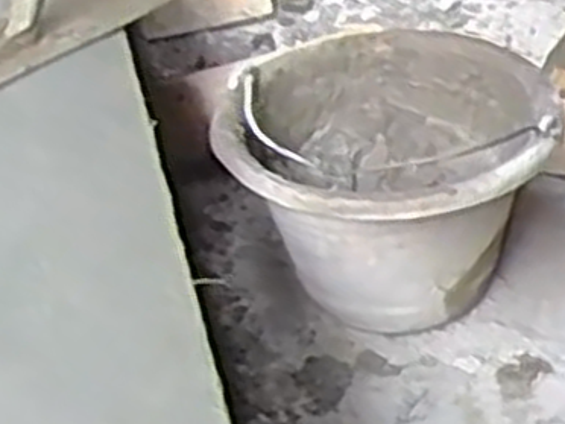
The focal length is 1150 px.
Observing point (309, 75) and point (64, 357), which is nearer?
point (64, 357)

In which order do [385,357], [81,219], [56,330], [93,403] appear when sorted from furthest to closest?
[385,357]
[81,219]
[56,330]
[93,403]

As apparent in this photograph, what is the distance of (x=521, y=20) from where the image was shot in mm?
1335

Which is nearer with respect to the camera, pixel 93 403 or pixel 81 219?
pixel 93 403

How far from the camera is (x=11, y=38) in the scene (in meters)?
0.82

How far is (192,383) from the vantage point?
1.782 feet

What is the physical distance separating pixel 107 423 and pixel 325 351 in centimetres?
38.2

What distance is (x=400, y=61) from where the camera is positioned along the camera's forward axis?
38.01 inches

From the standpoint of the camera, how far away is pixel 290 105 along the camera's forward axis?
947 mm

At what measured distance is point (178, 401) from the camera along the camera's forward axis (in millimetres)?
534

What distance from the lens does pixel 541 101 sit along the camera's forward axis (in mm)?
858

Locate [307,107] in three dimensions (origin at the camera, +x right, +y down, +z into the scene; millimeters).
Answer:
(21, -87, 958)

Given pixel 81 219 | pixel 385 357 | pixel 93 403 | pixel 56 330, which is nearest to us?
pixel 93 403

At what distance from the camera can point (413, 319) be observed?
0.88 meters

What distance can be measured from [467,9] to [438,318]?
1.965 feet

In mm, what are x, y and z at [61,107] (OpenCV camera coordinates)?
(-144, -69, 772)

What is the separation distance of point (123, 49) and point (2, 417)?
347mm

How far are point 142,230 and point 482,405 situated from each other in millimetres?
307

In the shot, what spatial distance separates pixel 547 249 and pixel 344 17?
494 millimetres

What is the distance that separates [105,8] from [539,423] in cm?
44.1

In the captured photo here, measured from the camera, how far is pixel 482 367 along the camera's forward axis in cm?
85.6

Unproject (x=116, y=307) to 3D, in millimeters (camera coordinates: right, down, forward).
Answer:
(-84, 49, 600)
